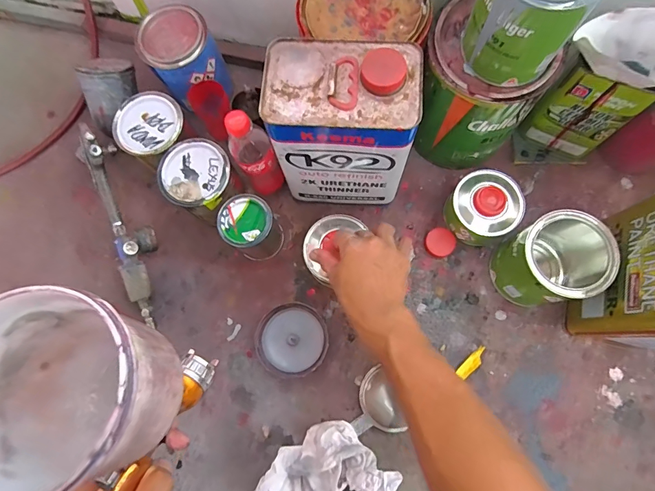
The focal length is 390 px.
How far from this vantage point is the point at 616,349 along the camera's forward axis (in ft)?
1.904

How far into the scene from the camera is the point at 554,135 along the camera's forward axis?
2.056ft

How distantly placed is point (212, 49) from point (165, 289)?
383 millimetres

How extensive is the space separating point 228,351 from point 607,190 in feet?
2.143

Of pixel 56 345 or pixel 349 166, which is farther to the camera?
pixel 349 166

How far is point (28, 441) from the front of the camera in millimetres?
232

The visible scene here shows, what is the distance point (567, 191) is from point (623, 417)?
1.120 ft

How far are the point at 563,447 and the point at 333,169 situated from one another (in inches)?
19.46

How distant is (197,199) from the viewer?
54.4cm

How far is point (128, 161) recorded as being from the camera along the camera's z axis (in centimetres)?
67.8

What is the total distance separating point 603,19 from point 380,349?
1.598 feet

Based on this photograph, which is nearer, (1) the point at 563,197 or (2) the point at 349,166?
(2) the point at 349,166

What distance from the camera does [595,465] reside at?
1.745 ft

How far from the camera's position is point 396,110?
0.410 metres

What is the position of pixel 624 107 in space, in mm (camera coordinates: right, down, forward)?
(388, -180, 516)

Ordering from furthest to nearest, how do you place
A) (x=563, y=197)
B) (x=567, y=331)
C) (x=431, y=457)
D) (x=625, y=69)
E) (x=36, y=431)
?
(x=563, y=197) → (x=567, y=331) → (x=625, y=69) → (x=431, y=457) → (x=36, y=431)

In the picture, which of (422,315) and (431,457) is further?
(422,315)

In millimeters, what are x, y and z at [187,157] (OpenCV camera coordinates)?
(-201, -126, 565)

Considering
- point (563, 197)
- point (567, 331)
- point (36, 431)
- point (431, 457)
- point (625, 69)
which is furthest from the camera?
point (563, 197)

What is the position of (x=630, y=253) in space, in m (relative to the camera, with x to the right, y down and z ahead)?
(0.365, 0.010, 0.475)

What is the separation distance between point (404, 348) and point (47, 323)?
0.281 m

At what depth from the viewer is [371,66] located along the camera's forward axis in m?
0.411

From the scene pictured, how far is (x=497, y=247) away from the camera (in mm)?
612
